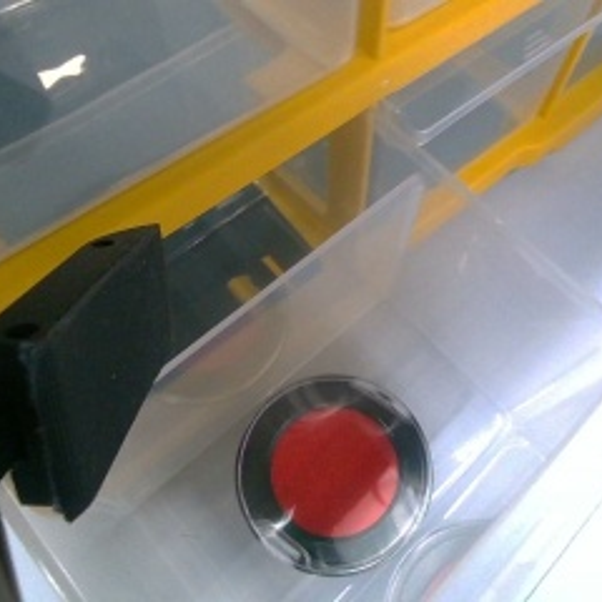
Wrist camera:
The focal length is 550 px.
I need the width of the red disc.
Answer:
40 mm.
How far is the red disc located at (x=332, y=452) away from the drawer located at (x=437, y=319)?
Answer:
74 mm.
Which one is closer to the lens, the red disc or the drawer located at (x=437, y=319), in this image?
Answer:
The red disc.
